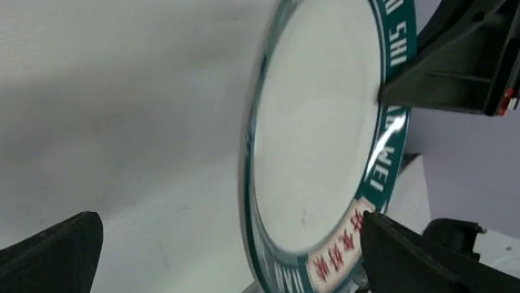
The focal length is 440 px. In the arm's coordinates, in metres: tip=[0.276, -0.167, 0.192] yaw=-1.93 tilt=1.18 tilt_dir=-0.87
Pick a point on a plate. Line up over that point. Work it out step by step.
Plate: at (322, 101)
Where the gripper would land: (5, 209)
Offset right in the image ≈ 0.093 m
Offset up in the image ≈ 0.059 m
Image right, in the arm's axes = (cos(yaw), sin(yaw)) = (cos(-1.93), sin(-1.93)) = (-0.352, -0.936)
Image up, in the arm's axes = (-sin(yaw), cos(yaw)) = (0.936, -0.352)
Move = offset right * image right + offset up * image up = 0.093 * (-0.352, -0.936) + 0.059 * (0.936, -0.352) = (0.022, -0.108) m
Goal = tip + move = (0.276, -0.167) + (0.022, -0.108) = (0.298, -0.275) m
Length of the move = sqrt(0.022^2 + (-0.108)^2) = 0.110 m
Already lined up (within 0.02 m)? 0.110 >= 0.02, so no
